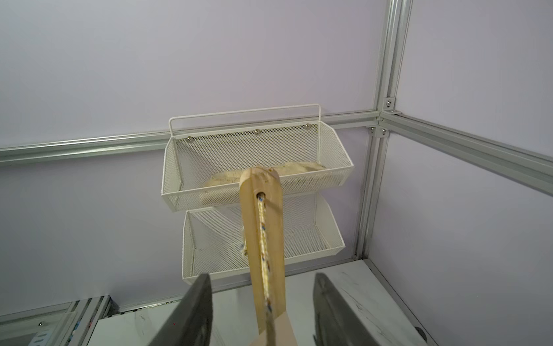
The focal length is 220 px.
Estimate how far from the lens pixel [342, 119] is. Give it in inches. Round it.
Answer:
21 inches
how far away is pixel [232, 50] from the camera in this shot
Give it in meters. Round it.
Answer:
0.42 meters
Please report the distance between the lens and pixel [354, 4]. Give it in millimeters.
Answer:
447 millimeters
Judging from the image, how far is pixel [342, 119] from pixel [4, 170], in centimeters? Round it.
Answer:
70 centimeters
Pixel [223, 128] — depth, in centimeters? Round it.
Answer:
46 centimeters
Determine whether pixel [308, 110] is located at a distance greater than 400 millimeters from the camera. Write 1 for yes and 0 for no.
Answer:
1
